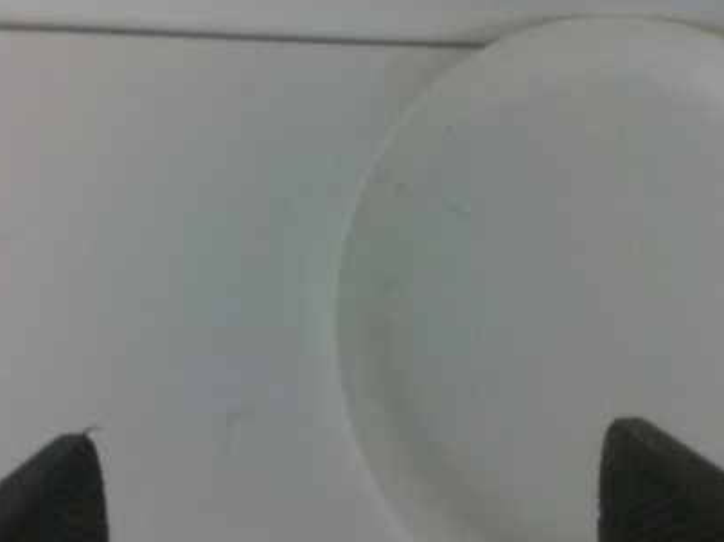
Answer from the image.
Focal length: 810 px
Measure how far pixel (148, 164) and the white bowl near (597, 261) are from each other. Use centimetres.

14.8 cm

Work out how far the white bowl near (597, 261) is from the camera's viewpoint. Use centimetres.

26.9 cm

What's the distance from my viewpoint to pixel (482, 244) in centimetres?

26.4 cm

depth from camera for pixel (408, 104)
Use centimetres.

26.7 cm

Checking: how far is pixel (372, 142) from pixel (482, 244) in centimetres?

4.9 cm

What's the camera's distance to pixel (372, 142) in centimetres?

26.4 cm

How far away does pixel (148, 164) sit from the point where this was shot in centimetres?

25.3 cm

